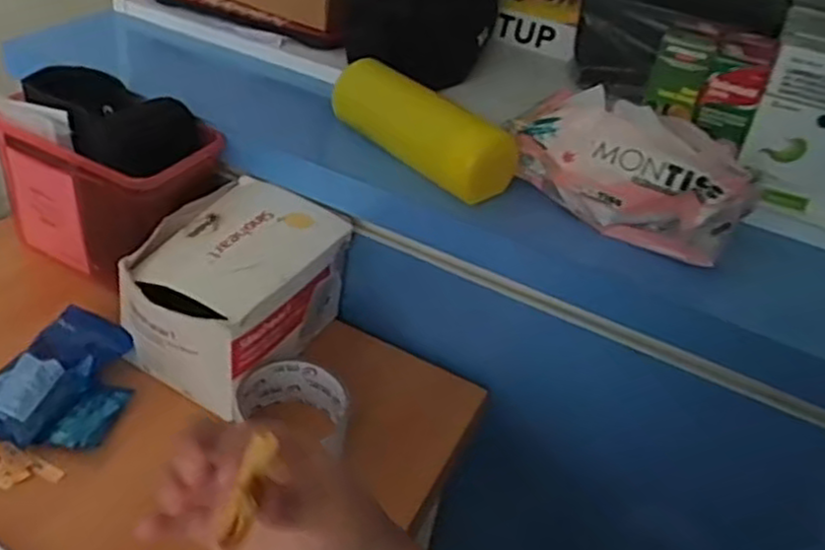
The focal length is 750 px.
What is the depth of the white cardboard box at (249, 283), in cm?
61.3
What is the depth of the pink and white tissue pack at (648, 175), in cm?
58.2
